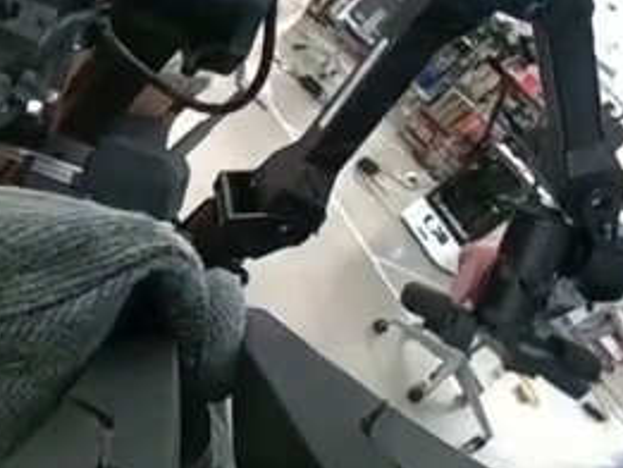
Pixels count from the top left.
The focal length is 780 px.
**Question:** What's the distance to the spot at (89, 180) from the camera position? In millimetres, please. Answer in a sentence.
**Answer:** The depth is 313 millimeters.

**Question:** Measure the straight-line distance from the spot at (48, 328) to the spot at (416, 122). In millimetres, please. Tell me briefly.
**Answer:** Straight line: 4858 millimeters.

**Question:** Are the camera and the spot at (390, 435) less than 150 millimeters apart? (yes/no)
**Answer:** Yes

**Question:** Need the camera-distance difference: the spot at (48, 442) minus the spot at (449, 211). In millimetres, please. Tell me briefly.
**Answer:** Just about -4628 millimeters.

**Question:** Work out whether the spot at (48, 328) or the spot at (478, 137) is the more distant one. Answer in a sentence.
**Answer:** The spot at (478, 137) is further.

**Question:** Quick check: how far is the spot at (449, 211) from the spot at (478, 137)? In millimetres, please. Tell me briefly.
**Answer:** 450 millimeters

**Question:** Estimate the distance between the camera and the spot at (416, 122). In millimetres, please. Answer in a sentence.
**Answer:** It's about 4859 millimeters away.

